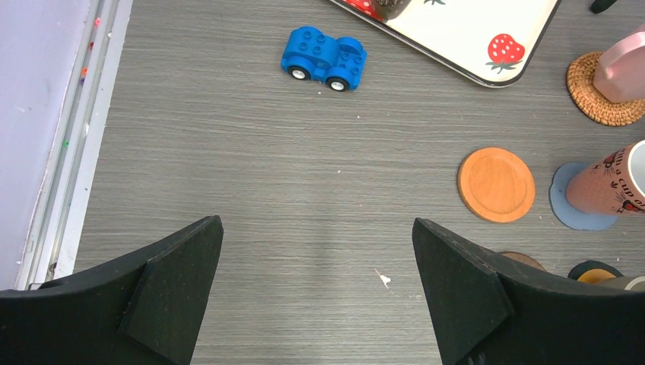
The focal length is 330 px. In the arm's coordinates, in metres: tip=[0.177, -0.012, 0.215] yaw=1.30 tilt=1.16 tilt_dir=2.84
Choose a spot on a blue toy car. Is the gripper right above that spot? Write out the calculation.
Blue toy car: at (323, 58)
Going straight down, the gripper lands at: (307, 256)
Offset right in the image ≈ 0.016 m
Offset up in the image ≈ 0.215 m
Image right, in the arm's axes = (cos(yaw), sin(yaw)) = (cos(1.30), sin(1.30)) = (0.267, 0.964)
Image up, in the arm's axes = (-sin(yaw), cos(yaw)) = (-0.964, 0.267)
Move = offset right × image right + offset up × image up = 0.016 × (0.267, 0.964) + 0.215 × (-0.964, 0.267) = (-0.203, 0.073) m
Target = tip + move = (0.177, -0.012) + (-0.203, 0.073) = (-0.026, 0.061) m
Distance to move = √((-0.203)² + 0.073²) = 0.216 m
Lined up (within 0.02 m)? 0.216 ≥ 0.02, so no
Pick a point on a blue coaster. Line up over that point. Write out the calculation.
Blue coaster: at (581, 220)
Going straight down, the gripper lands at: (307, 256)
Offset right in the image ≈ 0.315 m
Offset up in the image ≈ 0.039 m
Image right, in the arm's axes = (cos(yaw), sin(yaw)) = (cos(1.30), sin(1.30)) = (0.267, 0.964)
Image up, in the arm's axes = (-sin(yaw), cos(yaw)) = (-0.964, 0.267)
Move = offset right × image right + offset up × image up = 0.315 × (0.267, 0.964) + 0.039 × (-0.964, 0.267) = (0.047, 0.314) m
Target = tip + move = (0.177, -0.012) + (0.047, 0.314) = (0.224, 0.302) m
Distance to move = √(0.047² + 0.314²) = 0.317 m
Already lined up (within 0.02 m)? 0.317 ≥ 0.02, so no
